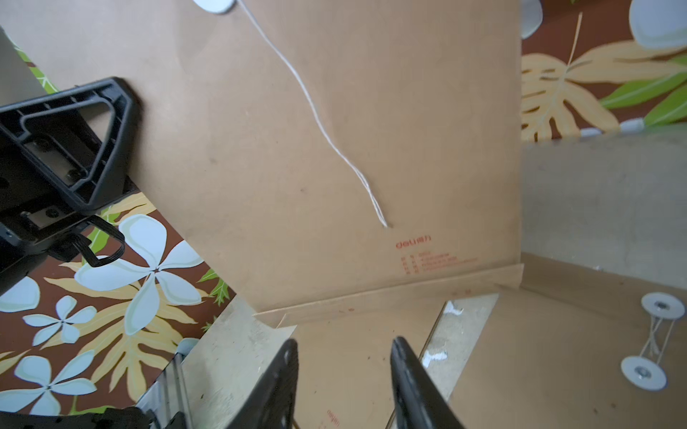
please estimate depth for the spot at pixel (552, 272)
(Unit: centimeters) The spot at pixel (552, 272) sits about 29.0 cm away.
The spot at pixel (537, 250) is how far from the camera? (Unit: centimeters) Its depth is about 31.6 cm.
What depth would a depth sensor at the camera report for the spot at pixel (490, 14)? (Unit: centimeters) I'd estimate 10.0 cm.
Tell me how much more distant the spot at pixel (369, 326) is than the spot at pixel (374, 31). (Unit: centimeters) About 27.2 cm further away.
